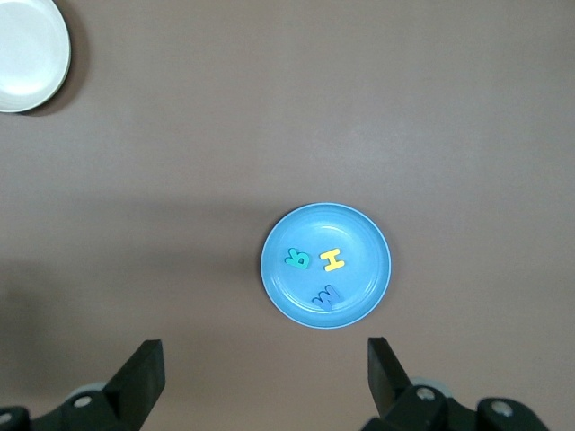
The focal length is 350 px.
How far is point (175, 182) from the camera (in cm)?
55.0
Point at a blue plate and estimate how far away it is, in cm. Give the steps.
Location: (326, 259)
Edges: (260, 265), (390, 265)
Span in pixels = 390 - 260 = 130 px
True span ≈ 19.7 cm
Distance = focal length * true span / span in pixels = 350 * 19.7 / 130 = 53.0 cm
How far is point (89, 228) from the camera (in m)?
0.56
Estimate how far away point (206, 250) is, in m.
0.56
